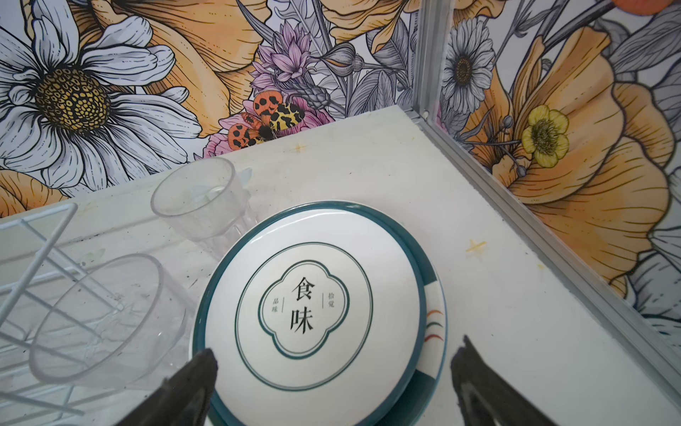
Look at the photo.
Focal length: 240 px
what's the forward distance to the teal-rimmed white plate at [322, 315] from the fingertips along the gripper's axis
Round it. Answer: ~8 cm
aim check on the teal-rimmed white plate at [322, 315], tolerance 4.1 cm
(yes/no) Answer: no
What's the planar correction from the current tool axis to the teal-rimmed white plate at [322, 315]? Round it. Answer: left: 1 cm, then down: 6 cm
